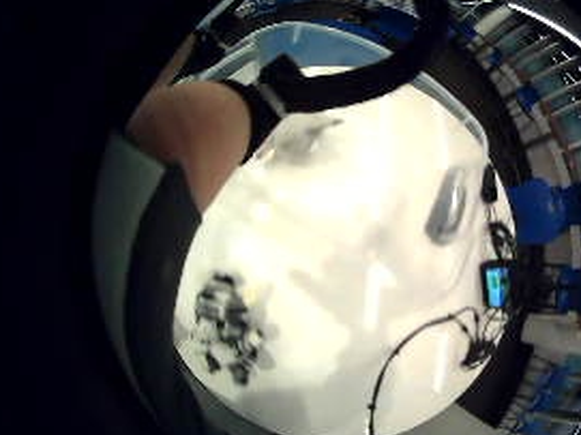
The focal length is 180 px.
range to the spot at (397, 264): 8.9 inches
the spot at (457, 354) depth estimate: 6.5 inches
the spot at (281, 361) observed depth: 8.2 inches
